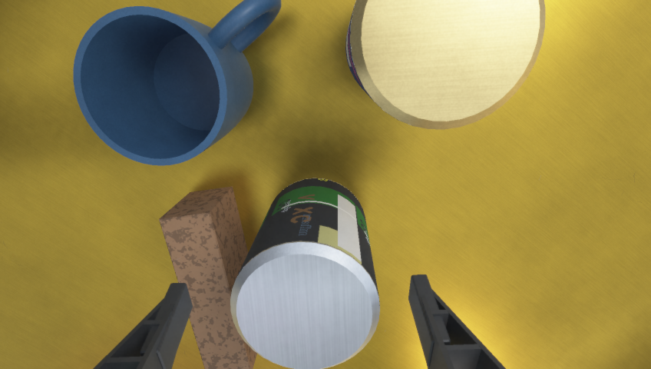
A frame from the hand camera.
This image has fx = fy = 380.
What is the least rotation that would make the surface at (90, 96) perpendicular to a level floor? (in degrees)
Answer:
0
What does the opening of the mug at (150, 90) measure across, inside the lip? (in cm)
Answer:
6.9
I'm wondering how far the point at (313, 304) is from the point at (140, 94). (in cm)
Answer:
17.0
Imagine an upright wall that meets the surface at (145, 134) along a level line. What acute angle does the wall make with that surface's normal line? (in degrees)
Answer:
89
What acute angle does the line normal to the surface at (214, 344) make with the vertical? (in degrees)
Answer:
0
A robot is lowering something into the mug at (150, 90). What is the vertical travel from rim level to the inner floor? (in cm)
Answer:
7.1
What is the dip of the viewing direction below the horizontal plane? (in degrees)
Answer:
72
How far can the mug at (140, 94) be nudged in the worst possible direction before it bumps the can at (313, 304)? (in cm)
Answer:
5.3
